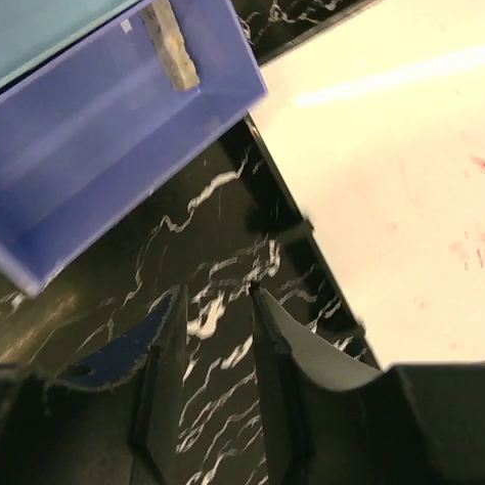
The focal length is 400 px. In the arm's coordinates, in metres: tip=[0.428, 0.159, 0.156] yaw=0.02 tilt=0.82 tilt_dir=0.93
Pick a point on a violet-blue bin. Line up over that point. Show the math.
Violet-blue bin: pixel (86, 147)
Spot straight below the gripper: (100, 227)
Offset right in the picture ~ -0.006 m
Offset up in the picture ~ 0.052 m
Picture right, in the arm's axes = (cos(yaw), sin(yaw)) = (cos(0.02), sin(0.02)) = (1.000, 0.020)
Picture up, in the arm's axes = (-sin(yaw), cos(yaw)) = (-0.020, 1.000)
Move = offset right * picture right + offset up * picture up = -0.006 * (1.000, 0.020) + 0.052 * (-0.020, 1.000) = (-0.007, 0.052) m
Goal = tip + move = (0.428, 0.159) + (-0.007, 0.052) = (0.421, 0.211) m
Length of the move = sqrt((-0.007)**2 + 0.052**2) = 0.052 m
Lined up before moving (within 0.02 m)? 0.052 >= 0.02, so no
